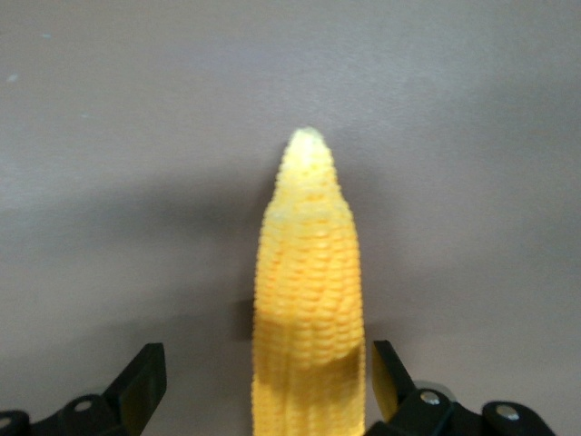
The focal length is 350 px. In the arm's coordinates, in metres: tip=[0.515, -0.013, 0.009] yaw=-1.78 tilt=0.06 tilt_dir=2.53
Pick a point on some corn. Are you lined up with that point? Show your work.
Corn: pixel (307, 336)
Where the gripper would land: (269, 347)
Offset right in the image: about 0.017 m
Offset up in the image: about 0.023 m
Image right, in the arm's axes = (cos(yaw), sin(yaw)) = (cos(-1.78), sin(-1.78)) = (-0.208, -0.978)
Image up, in the arm's axes = (-sin(yaw), cos(yaw)) = (0.978, -0.208)
Move = offset right * image right + offset up * image up = 0.017 * (-0.208, -0.978) + 0.023 * (0.978, -0.208) = (0.019, -0.021) m
Goal = tip + move = (0.515, -0.013) + (0.019, -0.021) = (0.534, -0.034) m
Length of the move = sqrt(0.019^2 + (-0.021)^2) = 0.028 m
Lined up (within 0.02 m)? 0.028 >= 0.02, so no
